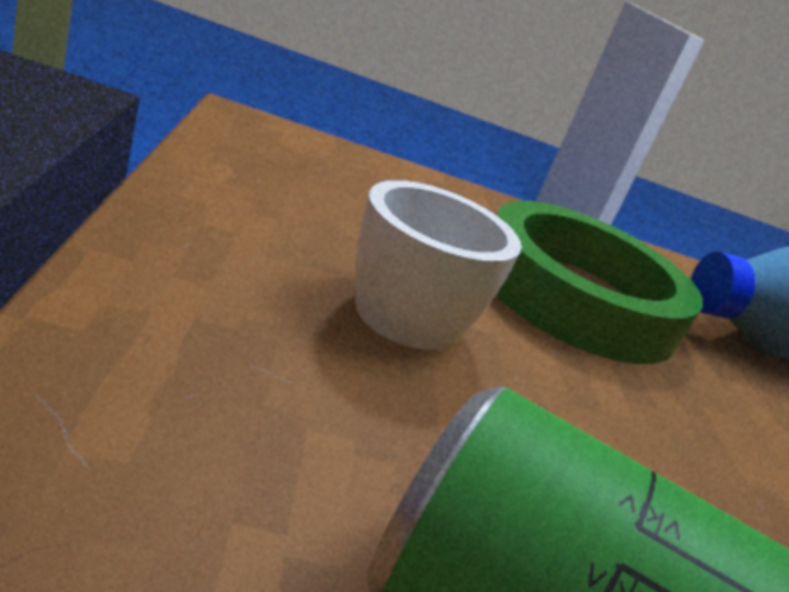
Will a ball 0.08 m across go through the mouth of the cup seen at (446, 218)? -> no
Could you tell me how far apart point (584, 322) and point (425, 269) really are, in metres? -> 0.09
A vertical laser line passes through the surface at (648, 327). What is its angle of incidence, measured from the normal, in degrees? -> 90
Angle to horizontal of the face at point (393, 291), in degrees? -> 79
